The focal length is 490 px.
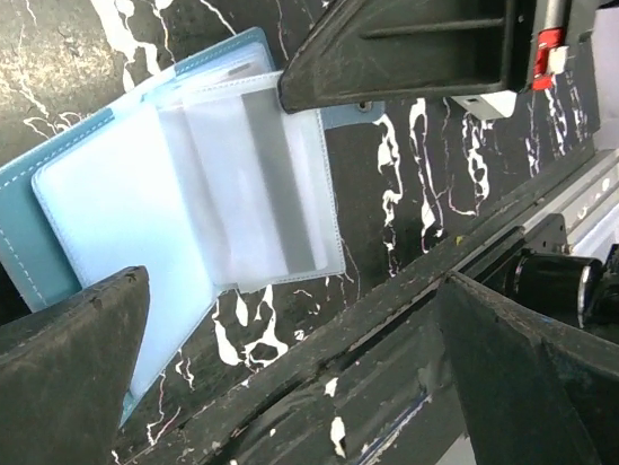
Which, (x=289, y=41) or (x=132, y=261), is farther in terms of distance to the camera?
(x=289, y=41)

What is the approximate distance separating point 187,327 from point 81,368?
0.10m

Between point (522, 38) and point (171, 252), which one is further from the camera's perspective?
point (171, 252)

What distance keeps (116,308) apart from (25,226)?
0.127ft

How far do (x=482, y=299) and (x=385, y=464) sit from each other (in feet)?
0.83

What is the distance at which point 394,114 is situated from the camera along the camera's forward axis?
0.32 m

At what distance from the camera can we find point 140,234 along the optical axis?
0.18 metres

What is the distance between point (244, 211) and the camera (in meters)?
0.21

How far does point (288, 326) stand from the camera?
27.0cm

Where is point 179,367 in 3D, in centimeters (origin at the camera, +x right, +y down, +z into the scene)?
(-6.1, 6.3, 22.8)

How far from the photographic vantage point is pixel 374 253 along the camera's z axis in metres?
0.32

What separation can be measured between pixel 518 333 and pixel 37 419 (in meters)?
0.09

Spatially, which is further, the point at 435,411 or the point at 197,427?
the point at 435,411

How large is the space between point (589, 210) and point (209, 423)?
19.33 inches

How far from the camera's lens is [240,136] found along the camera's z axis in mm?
188

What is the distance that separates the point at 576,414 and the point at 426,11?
142 mm

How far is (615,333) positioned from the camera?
338 millimetres

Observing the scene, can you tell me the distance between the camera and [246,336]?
253mm

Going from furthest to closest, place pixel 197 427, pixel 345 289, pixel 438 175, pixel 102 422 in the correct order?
pixel 438 175 > pixel 345 289 > pixel 197 427 > pixel 102 422

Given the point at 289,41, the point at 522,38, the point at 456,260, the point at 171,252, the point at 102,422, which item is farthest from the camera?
the point at 456,260

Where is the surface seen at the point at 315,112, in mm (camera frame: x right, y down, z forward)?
(2, -47, 188)

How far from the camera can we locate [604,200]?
577mm

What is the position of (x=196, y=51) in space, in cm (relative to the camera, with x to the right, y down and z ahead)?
(-5.3, -8.5, 22.6)
